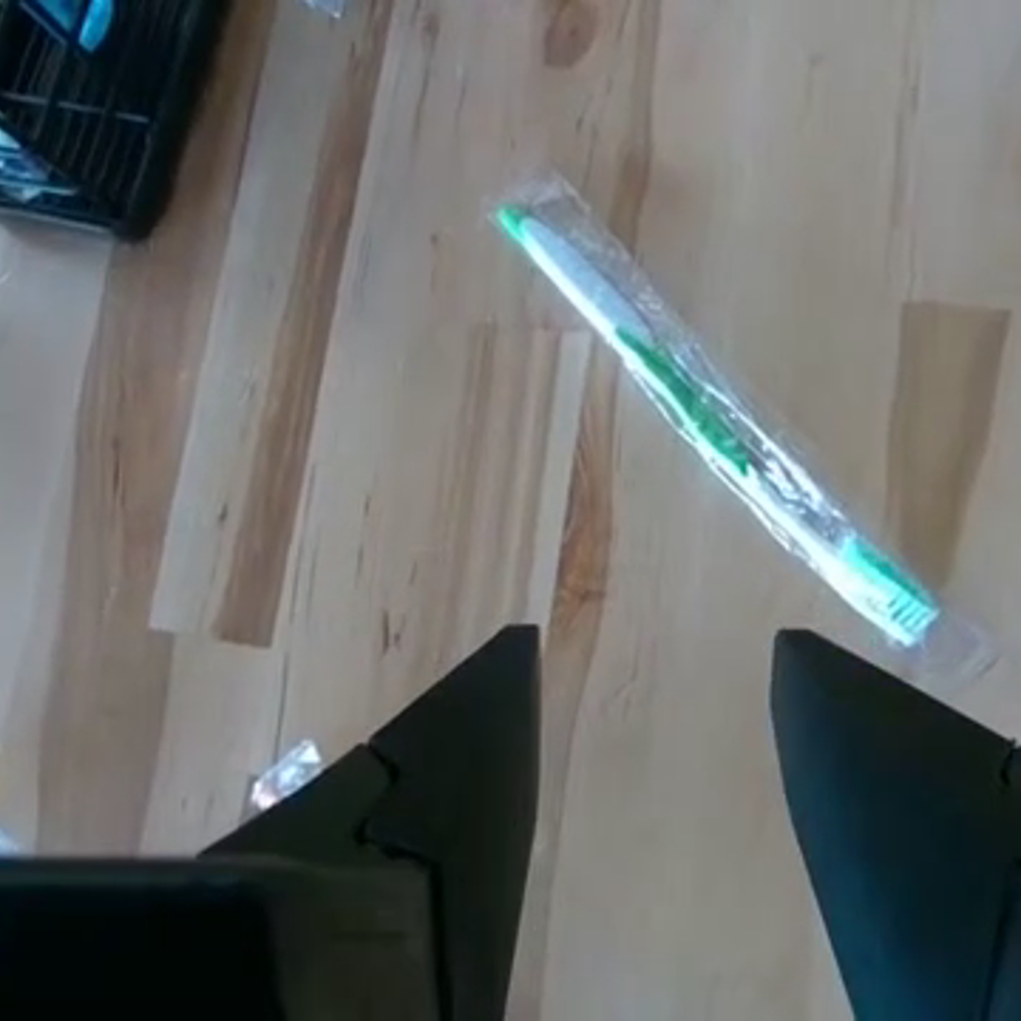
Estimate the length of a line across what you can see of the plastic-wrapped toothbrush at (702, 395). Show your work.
Real span: about 20.2 cm
Edge pixels: (517, 193), (960, 677)
Span in pixels = sqrt((960 - 517)^2 + (677 - 193)^2) = 656 px
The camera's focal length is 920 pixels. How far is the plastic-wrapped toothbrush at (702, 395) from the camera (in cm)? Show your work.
Distance = focal length * real span / span in pixels = 920 * 20.2 / 656 = 28.3 cm
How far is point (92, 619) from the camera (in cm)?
30.2
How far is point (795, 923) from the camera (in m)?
0.255
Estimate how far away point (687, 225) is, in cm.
29.3
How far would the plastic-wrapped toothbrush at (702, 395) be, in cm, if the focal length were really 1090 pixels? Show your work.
Distance = focal length * real span / span in pixels = 1090 * 20.2 / 656 = 33.6 cm
